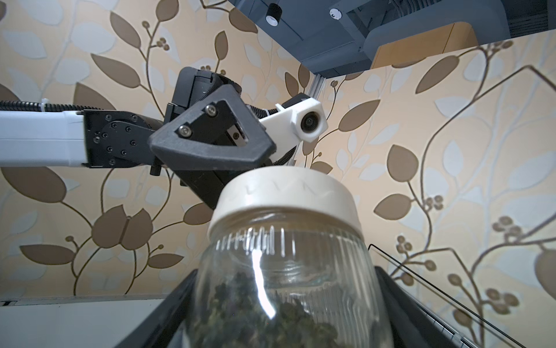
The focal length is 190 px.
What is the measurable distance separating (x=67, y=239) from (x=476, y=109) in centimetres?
110.3

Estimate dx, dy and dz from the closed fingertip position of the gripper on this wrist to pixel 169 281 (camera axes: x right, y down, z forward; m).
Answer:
(-0.441, 0.349, 0.658)

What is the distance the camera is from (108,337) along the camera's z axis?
516 mm

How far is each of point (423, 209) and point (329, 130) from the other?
1.366 feet

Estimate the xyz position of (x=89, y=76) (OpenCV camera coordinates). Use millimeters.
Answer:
(-536, -243, 538)

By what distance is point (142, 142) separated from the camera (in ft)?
0.695

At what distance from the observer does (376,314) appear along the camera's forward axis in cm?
6.9

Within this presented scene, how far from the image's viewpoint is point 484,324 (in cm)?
31.0

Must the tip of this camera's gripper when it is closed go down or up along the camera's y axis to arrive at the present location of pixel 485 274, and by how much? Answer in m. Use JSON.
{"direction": "down", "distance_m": 0.112}

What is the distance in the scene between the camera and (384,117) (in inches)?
22.51

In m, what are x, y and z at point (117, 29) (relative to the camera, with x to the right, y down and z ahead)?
(-0.464, -0.368, 0.545)

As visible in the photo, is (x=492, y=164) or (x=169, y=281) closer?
(x=492, y=164)

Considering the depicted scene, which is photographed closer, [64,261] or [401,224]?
[401,224]

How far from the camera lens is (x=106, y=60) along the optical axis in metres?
0.547

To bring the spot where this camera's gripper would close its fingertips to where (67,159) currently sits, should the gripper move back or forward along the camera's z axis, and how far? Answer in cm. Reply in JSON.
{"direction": "forward", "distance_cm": 10.9}

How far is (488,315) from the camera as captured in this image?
30.9cm

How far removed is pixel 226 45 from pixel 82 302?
874 millimetres

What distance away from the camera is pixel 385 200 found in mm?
498

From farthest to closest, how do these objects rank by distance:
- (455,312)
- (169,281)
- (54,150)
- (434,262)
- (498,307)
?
(169,281)
(434,262)
(455,312)
(498,307)
(54,150)

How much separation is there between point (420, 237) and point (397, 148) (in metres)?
0.212

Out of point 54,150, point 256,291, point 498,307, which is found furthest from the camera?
point 498,307

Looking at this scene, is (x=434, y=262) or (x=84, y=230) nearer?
(x=434, y=262)

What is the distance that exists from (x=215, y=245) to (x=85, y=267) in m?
0.840

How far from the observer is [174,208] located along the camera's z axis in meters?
0.706

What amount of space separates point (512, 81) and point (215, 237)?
576mm

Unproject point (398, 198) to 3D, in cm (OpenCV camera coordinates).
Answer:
(28.2, 6.4, 47.2)

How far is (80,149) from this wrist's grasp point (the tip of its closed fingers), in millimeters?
251
